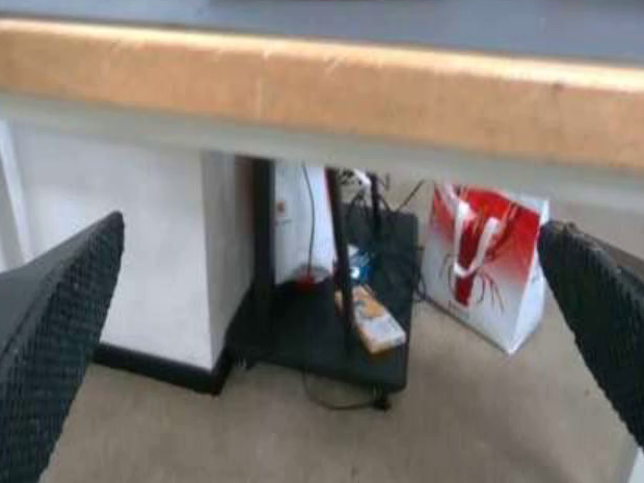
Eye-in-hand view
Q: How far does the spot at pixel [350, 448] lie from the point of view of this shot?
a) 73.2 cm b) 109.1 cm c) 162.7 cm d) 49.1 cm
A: b) 109.1 cm
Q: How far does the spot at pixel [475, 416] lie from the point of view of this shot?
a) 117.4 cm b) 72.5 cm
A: a) 117.4 cm
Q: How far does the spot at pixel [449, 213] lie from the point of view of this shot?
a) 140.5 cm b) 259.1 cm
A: a) 140.5 cm
